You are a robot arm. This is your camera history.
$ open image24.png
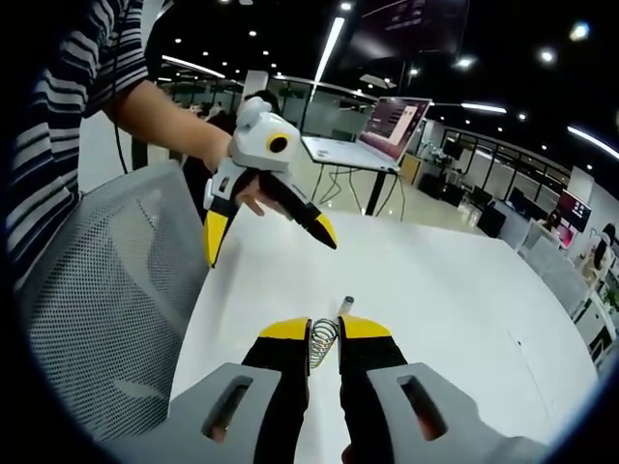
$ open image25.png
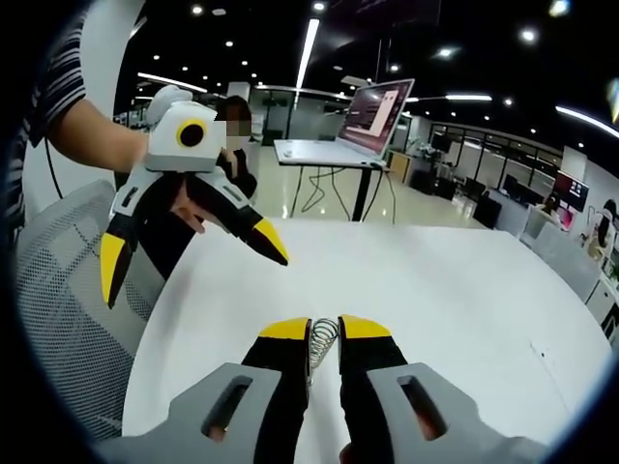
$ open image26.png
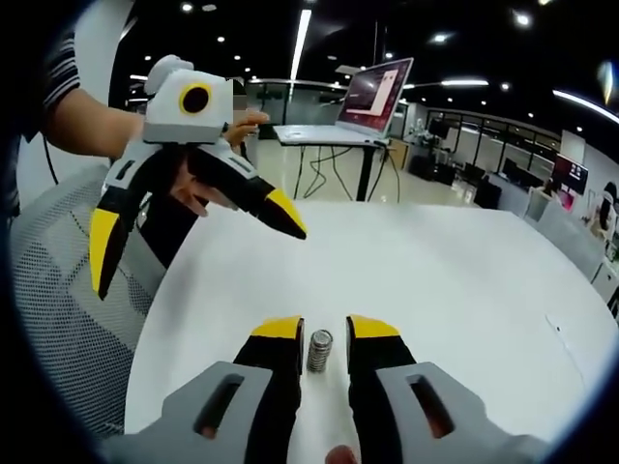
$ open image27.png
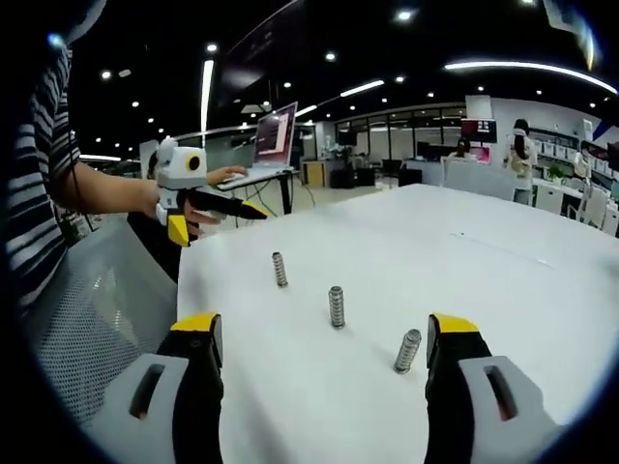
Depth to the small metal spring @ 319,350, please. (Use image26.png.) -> 5.0 inches
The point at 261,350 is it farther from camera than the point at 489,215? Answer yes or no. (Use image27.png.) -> No
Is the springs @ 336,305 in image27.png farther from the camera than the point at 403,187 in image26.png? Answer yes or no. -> No
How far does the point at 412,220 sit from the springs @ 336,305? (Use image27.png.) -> 16.6 inches
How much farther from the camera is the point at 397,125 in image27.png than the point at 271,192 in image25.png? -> 79.8 inches
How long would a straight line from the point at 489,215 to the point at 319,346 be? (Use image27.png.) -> 27.8 inches
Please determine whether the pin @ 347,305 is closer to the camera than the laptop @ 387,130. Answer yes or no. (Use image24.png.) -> Yes
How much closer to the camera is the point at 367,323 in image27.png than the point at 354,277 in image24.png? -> 4.8 inches
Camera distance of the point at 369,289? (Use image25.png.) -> 11.6 inches
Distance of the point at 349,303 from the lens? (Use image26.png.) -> 8.6 inches
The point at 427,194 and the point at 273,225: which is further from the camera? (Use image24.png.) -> The point at 427,194
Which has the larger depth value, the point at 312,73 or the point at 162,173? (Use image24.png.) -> The point at 312,73
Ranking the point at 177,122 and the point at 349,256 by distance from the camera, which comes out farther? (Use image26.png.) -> The point at 349,256
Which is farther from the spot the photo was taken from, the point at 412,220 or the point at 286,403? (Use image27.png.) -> The point at 412,220
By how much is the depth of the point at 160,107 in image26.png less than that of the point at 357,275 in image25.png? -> 8.6 inches
